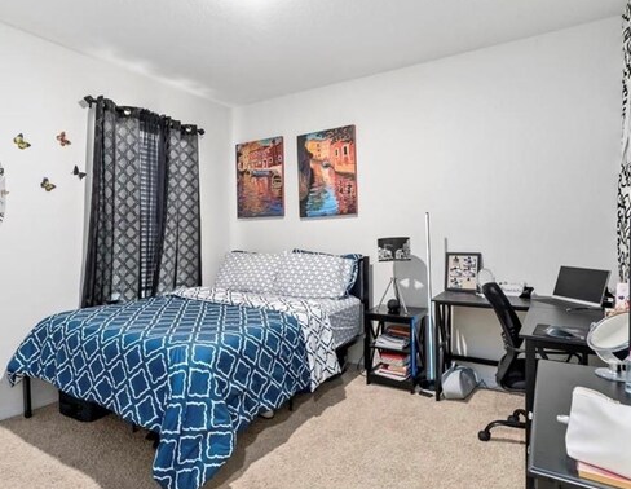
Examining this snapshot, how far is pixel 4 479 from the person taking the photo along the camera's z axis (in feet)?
6.13

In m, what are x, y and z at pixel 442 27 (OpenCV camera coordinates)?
(0.83, -1.43, 2.76)

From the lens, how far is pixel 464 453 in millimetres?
2205

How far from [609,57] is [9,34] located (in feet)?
12.6

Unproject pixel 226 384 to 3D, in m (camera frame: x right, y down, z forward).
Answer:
(-0.42, 0.65, 1.89)

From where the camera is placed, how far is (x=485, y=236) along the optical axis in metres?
3.16

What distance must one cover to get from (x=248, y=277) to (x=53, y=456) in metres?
1.94

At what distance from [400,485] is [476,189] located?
7.02ft

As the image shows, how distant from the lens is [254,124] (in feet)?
13.6

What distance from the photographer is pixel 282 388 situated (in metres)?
2.29

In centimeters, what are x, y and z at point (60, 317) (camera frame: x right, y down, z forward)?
(-157, 45, 243)

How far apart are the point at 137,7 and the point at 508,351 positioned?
2844 mm

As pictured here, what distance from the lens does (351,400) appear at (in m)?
2.89

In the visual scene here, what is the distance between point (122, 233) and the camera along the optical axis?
121 inches

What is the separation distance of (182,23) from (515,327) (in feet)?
8.81

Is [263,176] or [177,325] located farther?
[263,176]

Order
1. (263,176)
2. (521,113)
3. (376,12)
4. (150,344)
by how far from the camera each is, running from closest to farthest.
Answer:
(150,344) → (376,12) → (521,113) → (263,176)

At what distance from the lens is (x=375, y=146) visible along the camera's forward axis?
140 inches

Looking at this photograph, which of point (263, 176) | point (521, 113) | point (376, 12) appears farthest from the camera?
point (263, 176)

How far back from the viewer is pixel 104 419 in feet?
8.20

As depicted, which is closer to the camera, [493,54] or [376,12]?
[376,12]

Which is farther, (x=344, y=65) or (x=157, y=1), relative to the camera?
(x=344, y=65)

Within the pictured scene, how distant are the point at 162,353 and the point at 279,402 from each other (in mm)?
724
